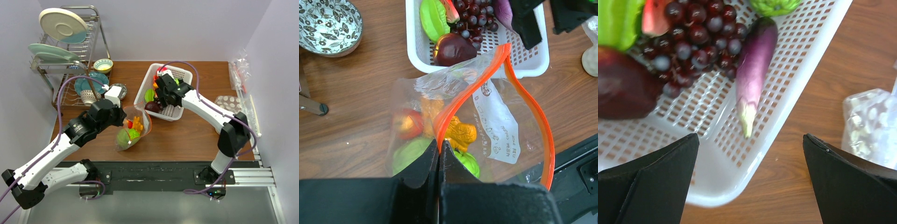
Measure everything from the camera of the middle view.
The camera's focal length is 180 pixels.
| point (457, 102) camera depth | 133 millimeters. |
| camera range to point (504, 10) | 390 millimeters. |
| farthest of point (548, 106) and point (316, 54) | Point (548, 106). |
